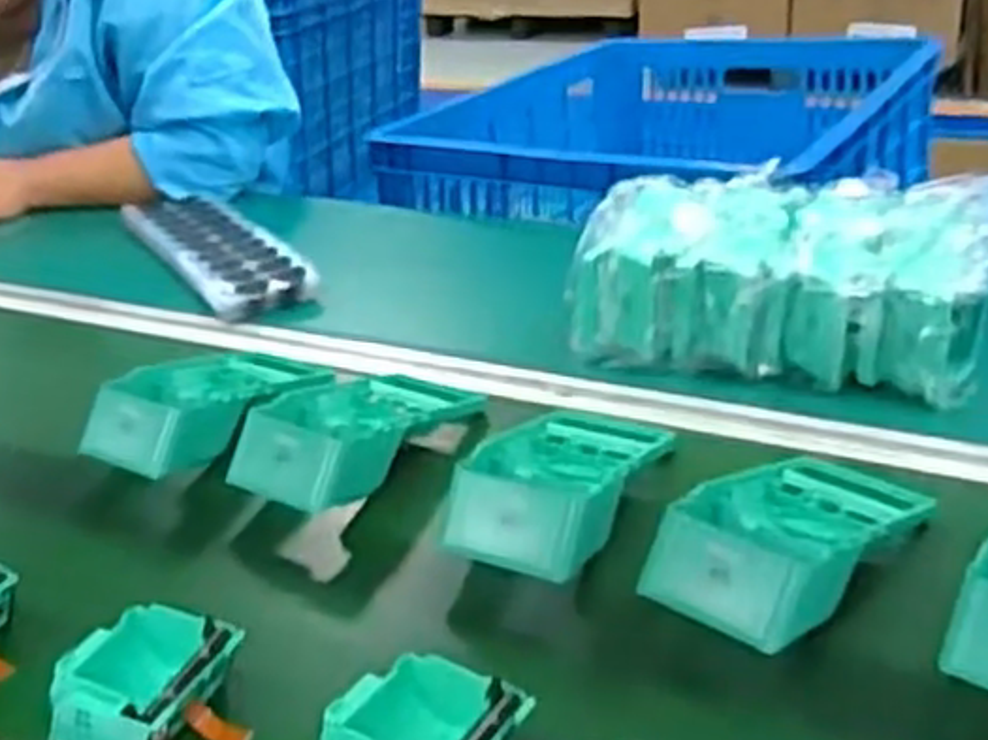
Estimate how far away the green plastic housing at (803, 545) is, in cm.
66.2
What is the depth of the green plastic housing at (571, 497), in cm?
72.7
